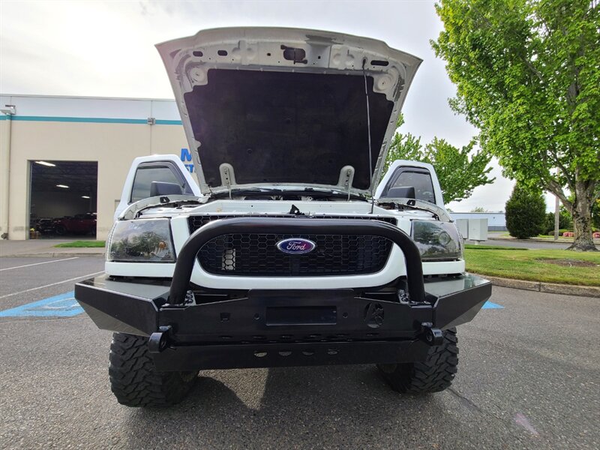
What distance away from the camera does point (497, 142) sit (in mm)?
10680

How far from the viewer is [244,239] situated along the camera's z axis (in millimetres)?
1600

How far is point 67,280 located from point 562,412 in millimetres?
7922

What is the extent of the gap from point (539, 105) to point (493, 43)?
99.3 inches

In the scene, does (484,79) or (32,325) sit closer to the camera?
(32,325)

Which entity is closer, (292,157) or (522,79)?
(292,157)

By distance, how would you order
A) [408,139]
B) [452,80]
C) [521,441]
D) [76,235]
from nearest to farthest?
[521,441], [452,80], [408,139], [76,235]

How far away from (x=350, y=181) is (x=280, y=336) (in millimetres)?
1880

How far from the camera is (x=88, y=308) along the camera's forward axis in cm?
150

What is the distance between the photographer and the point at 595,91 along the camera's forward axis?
893 cm

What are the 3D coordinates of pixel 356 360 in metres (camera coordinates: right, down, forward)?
(0.28, 0.66, 1.49)

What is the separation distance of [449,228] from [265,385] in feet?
5.41

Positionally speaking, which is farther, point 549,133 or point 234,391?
point 549,133

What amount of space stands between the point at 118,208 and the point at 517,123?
11.8 m

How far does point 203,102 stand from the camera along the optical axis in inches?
96.4

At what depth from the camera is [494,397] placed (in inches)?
82.2

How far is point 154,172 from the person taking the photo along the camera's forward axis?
3506 mm

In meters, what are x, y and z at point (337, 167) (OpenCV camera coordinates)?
(0.36, -0.54, 2.88)

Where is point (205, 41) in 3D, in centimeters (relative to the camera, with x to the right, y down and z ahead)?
(-61, -117, 196)

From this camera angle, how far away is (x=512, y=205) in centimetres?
2431

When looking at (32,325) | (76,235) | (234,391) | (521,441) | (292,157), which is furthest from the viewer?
(76,235)

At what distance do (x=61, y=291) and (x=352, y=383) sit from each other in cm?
556

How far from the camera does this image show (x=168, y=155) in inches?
144
